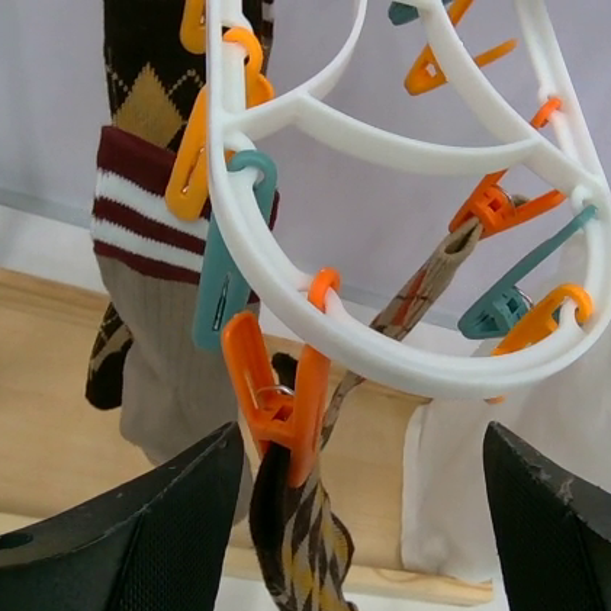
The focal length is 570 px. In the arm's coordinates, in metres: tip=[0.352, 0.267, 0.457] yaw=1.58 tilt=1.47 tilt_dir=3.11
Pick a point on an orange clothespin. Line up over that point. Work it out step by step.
Orange clothespin: pixel (282, 417)
Where the gripper would land: (360, 430)
Error right in the image ≈ -0.018 m
Error up in the image ≈ 0.007 m
Image right, in the arm's axes = (cos(yaw), sin(yaw)) = (cos(1.58), sin(1.58)) = (-0.009, 1.000)
Image up, in the arm's axes = (-sin(yaw), cos(yaw)) = (-1.000, -0.009)
Move = error right · image right + error up · image up = -0.018 · (-0.009, 1.000) + 0.007 · (-1.000, -0.009) = (-0.007, -0.018) m
New position = tip + move = (0.352, 0.267) + (-0.007, -0.018) = (0.345, 0.249) m
Length of the move = √((-0.007)² + (-0.018)²) = 0.019 m
Lined up to begin with (within 0.02 m)? 0.019 < 0.02, so yes
